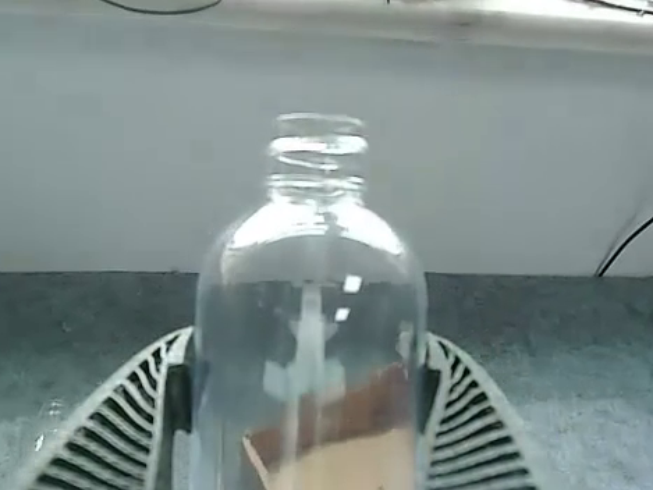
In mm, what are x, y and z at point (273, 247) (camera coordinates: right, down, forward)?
(-10, 0, 114)

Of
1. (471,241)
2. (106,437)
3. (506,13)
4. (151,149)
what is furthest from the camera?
(471,241)

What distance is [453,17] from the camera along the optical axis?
17.46 inches

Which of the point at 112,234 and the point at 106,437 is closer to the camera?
the point at 106,437

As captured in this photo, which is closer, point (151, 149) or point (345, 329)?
point (345, 329)

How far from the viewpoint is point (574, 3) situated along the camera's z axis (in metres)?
0.460

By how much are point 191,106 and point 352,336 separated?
0.408 metres

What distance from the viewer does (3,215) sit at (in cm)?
52.4

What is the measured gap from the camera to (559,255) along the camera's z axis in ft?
2.091

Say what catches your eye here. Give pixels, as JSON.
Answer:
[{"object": "clear bottle", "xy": [308, 311]}]

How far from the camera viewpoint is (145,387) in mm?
111

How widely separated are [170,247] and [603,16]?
39.6 cm

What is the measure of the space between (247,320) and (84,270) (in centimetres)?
46.8

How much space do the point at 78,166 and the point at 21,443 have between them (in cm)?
21.8

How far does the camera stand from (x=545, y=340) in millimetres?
538

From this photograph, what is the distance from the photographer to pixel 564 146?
556mm

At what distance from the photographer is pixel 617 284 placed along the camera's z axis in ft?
1.998

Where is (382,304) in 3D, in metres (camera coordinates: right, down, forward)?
(0.010, 0.011, 0.114)
